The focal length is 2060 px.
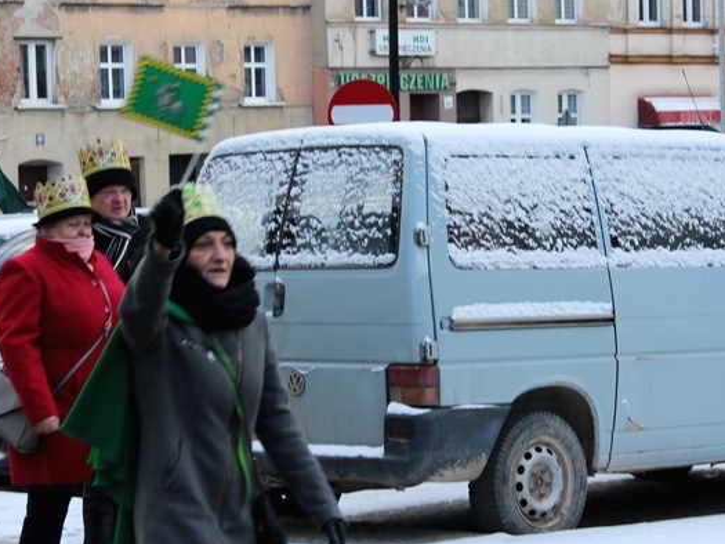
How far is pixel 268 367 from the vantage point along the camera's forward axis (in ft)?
19.5

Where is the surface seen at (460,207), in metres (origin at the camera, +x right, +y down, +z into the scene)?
(0.48, -0.31, 10.05)

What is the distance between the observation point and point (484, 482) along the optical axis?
10.2 metres

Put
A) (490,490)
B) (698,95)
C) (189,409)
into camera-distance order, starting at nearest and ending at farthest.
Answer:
(189,409)
(490,490)
(698,95)

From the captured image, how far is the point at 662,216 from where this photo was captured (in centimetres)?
1099

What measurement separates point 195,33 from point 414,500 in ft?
116

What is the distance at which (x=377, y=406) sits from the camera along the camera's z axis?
989 cm

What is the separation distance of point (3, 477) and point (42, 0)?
107 feet

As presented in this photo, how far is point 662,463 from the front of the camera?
1091 centimetres

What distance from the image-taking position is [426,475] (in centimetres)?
979

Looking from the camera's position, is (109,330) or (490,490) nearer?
(109,330)

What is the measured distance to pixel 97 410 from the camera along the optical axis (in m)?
5.82

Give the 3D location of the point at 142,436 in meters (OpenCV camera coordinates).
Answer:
(-0.61, 0.46, 5.77)

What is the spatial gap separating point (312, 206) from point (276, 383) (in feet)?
14.3

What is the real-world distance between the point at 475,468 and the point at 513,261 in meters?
1.03

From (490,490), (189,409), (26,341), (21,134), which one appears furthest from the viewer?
(21,134)

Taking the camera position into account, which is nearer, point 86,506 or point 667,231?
point 86,506

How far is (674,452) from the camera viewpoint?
10957mm

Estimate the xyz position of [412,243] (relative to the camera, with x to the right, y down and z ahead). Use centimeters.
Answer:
(24, -13, 980)

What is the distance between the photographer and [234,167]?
35.3ft

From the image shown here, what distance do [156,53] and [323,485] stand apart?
41.1m

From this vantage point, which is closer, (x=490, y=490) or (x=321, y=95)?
(x=490, y=490)

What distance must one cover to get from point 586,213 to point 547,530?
163 cm
